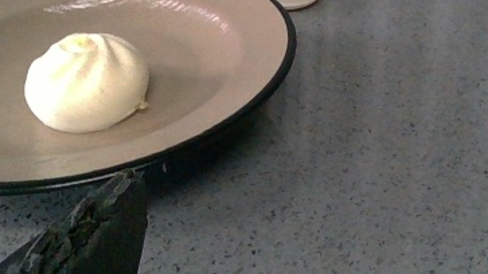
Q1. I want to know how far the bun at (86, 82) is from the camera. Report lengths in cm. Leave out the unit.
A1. 24.9

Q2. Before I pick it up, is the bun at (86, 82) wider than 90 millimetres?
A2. no

